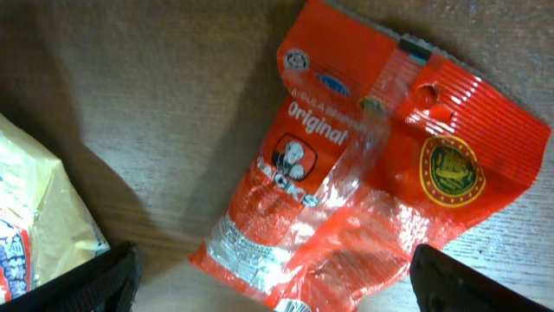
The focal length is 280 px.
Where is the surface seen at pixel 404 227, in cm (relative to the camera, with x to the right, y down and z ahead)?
(5.1, 2.8, 10.9)

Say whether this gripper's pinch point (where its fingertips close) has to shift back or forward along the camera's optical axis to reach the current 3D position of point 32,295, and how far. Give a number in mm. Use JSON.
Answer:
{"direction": "back", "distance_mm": 35}

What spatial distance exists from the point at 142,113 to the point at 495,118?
162mm

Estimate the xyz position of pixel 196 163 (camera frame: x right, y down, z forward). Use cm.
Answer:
(-4.4, 0.5, 15.9)

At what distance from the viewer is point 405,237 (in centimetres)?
11.1

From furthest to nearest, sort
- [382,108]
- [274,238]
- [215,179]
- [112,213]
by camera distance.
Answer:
[112,213] → [215,179] → [274,238] → [382,108]

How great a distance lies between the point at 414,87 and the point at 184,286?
209 millimetres

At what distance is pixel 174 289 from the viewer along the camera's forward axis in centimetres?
22.1

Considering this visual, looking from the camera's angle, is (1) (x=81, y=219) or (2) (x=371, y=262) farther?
(1) (x=81, y=219)

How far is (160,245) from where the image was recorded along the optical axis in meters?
0.199

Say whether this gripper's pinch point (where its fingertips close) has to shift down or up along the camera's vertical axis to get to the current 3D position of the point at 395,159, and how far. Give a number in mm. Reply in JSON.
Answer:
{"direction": "up", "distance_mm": 33}

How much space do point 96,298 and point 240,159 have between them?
0.090 m

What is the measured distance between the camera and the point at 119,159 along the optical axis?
0.168m

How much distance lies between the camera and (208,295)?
216mm

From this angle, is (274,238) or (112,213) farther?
(112,213)

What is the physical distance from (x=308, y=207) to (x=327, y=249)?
0.028 metres

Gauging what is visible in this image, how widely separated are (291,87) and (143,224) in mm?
149

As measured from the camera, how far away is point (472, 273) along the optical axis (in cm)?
7.1

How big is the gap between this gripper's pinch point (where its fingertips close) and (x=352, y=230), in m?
0.040

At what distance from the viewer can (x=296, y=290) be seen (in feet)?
0.476

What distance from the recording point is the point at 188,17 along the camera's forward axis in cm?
12.3

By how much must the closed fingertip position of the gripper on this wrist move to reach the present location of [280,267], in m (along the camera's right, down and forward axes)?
(0.003, 0.020, 0.043)

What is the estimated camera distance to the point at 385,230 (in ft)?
0.368

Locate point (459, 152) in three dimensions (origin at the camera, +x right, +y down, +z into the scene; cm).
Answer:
(7.0, -0.1, 10.6)

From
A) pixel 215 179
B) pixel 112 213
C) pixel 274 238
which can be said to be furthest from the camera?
pixel 112 213

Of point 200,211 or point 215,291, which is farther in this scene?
point 215,291

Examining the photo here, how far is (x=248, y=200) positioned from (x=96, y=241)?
0.129 metres
